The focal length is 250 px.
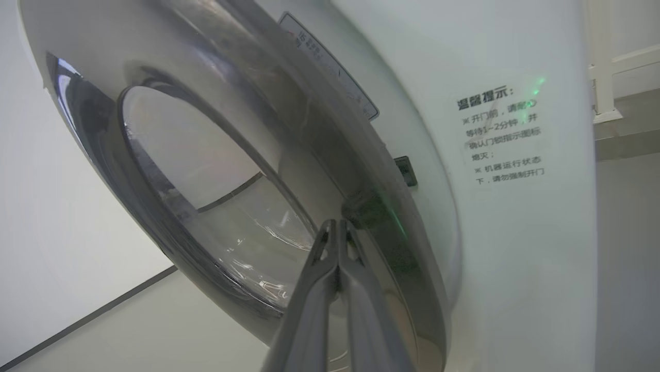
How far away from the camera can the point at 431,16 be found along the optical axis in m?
0.09

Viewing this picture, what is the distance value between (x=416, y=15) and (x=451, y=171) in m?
0.07

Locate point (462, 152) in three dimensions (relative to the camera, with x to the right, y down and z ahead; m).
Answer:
(0.061, -0.014, 0.114)

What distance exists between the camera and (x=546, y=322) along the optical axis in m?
0.14

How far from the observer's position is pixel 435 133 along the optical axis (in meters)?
0.12

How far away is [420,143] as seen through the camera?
12.7cm

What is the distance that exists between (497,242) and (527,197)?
0.03 metres

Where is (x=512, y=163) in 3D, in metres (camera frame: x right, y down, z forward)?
(0.079, -0.009, 0.106)

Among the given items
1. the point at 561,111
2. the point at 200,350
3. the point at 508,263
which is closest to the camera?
the point at 561,111

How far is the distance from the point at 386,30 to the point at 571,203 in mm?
107

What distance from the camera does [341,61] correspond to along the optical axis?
12.6 centimetres

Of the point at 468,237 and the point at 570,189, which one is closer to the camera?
the point at 570,189

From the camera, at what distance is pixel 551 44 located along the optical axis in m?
0.08

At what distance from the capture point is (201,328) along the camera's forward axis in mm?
864

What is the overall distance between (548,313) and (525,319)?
12mm

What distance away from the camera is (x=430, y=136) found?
0.393ft
